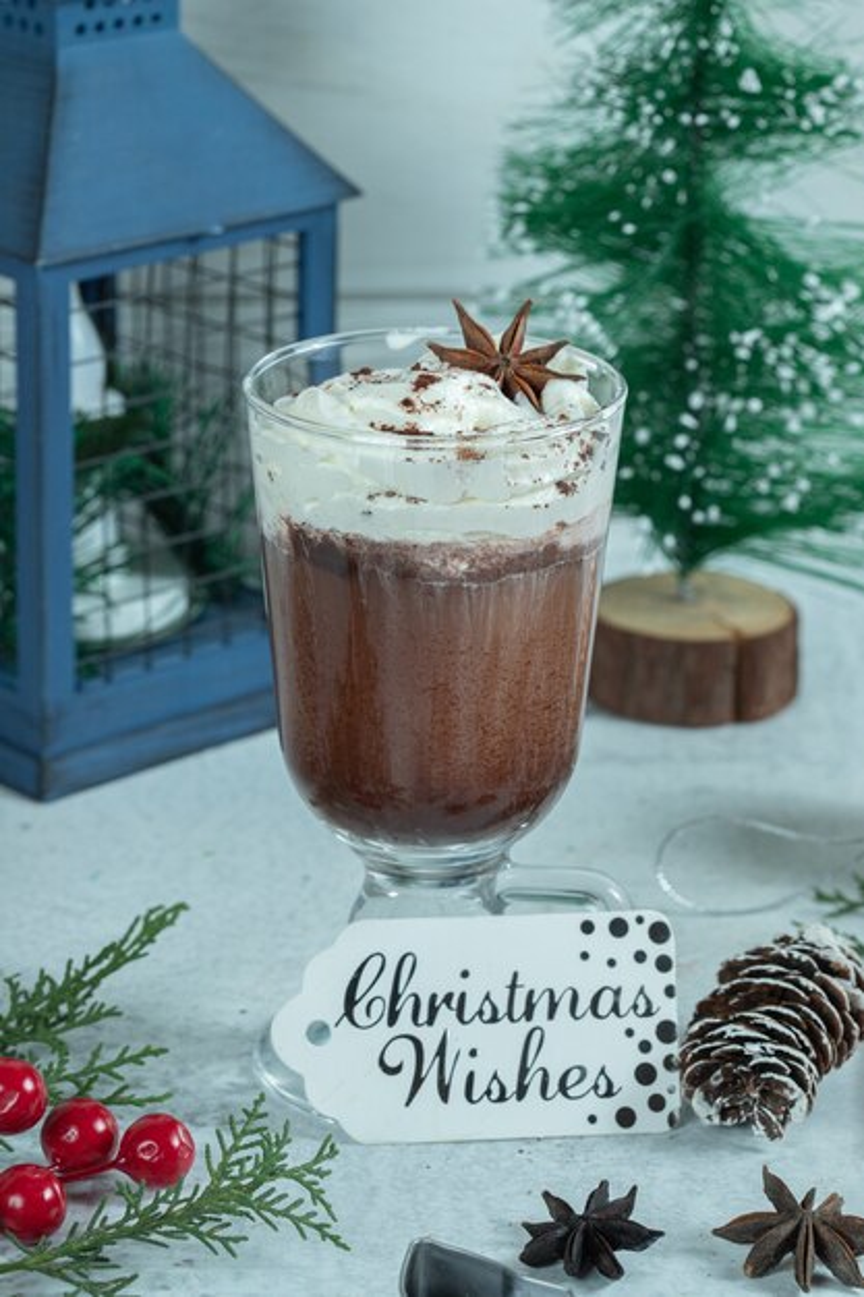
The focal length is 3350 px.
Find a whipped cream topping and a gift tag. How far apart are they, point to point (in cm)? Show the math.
Whipped cream topping: pixel (440, 471), depth ~ 62.8 cm
Gift tag: pixel (487, 1028), depth ~ 67.0 cm
Gap across the image ~ 11.0 cm
Depth gap = 67.0 - 62.8 = 4.2 cm
Distance = sqrt(gap across the image**2 + depth gap**2) = sqrt(11.0**2 + 4.2**2) = 11.8 cm
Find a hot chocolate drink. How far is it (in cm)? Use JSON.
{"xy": [432, 589], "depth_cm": 64.1}
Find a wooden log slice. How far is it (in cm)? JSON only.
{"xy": [695, 649], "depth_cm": 85.8}
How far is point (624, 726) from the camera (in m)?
0.865
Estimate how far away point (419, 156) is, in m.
0.953
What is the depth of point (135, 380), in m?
0.863
